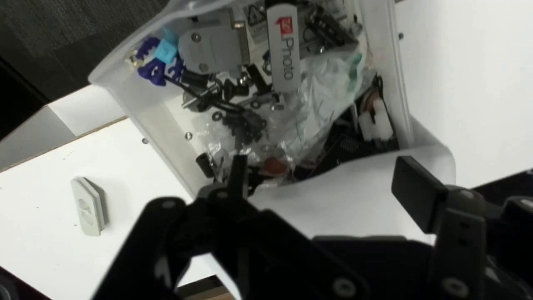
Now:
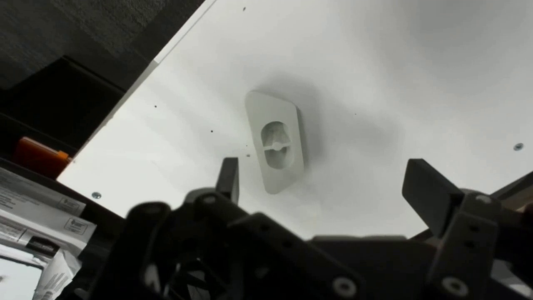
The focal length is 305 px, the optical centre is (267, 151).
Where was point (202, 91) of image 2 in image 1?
[35, 187]
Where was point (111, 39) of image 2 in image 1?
[34, 41]
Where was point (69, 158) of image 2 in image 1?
out of view
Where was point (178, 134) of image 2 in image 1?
[15, 203]
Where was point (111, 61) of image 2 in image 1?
[28, 59]
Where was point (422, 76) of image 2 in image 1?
hidden
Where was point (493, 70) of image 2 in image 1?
hidden
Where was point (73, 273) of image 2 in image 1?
out of view
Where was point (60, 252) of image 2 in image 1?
out of view
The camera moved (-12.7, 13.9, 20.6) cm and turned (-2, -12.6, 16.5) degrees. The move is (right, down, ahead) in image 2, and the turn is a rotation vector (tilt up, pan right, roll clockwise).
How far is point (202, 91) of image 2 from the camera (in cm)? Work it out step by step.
Match in image 1: (35, 187)
Lens distortion: small
With the camera's turn undone = (35, 187) rotated by (2, 12.6, -16.5) degrees = (142, 220)
Disparity in y = 220 - 91 = 129 px
Pixels from centre = 220 - 151 = 69 px
Depth = (focal length · move down - pixels from centre · move ahead) / disparity = (305 · 13.9 - 69 · 20.6) / 129 = (4239.5 - 1421.4) / 129 = 2818.1 / 129 = 21.8 cm
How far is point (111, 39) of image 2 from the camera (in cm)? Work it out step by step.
Match in image 1: (34, 41)
Lens distortion: small
With the camera's turn undone = (34, 41) rotated by (2, 12.6, -16.5) degrees = (105, 98)
Disparity in y = 98 - 39 = 59 px
Pixels from centre = 98 - 151 = -53 px
Depth = (focal length · move down - pixels from centre · move ahead) / disparity = (305 · 13.9 - (-53) · 20.6) / 59 = (4239.5 - (-1091.8)) / 59 = 5331.3 / 59 = 90.4 cm
